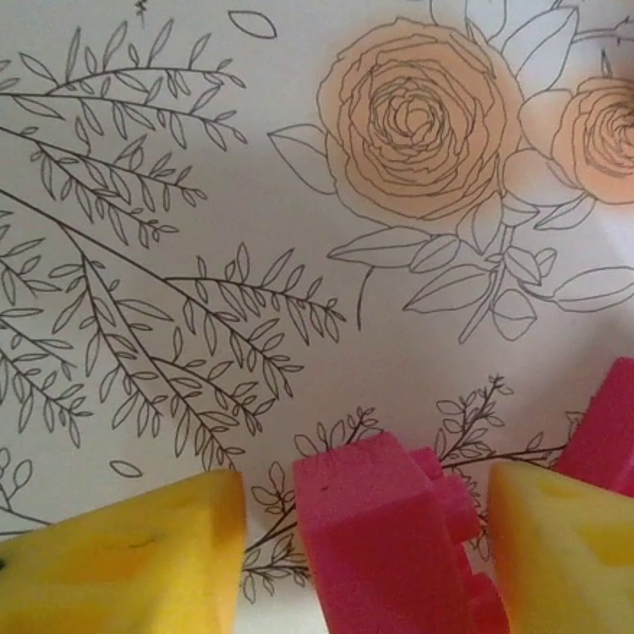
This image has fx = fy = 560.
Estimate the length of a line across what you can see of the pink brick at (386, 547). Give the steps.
Real size ≈ 2.6 cm
Edges: (311, 567), (480, 523)
Size in pixels = √((480 − 311)² + (567 − 523)²) = 175 px
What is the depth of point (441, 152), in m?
0.108
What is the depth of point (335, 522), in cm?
7.4
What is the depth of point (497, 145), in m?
0.110
